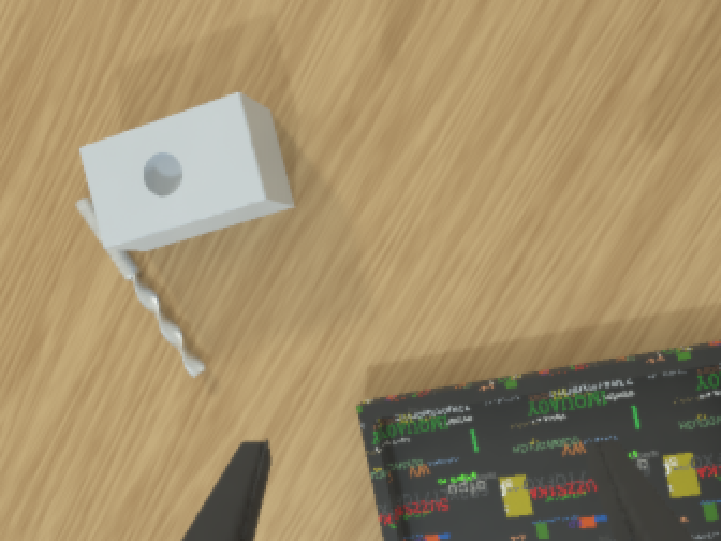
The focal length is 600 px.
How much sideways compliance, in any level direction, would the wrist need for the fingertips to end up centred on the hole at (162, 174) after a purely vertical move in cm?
12.6
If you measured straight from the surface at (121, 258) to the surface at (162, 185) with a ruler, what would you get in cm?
3.9
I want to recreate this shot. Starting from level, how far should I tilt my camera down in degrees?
74
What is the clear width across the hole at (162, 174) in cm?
1.5
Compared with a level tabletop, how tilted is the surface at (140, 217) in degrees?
0
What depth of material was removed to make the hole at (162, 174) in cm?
0.5
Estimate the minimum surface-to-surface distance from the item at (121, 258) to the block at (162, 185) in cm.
0.5
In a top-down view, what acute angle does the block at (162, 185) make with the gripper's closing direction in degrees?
15
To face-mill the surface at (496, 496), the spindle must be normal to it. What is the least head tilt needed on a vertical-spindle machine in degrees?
0
